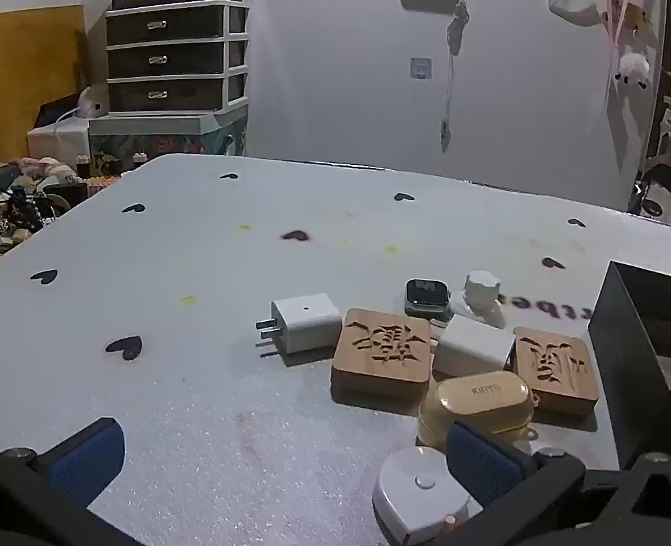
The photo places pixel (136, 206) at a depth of 578 millimeters.
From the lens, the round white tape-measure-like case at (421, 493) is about 228 millimeters away.
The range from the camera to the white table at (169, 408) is 288 millimeters.
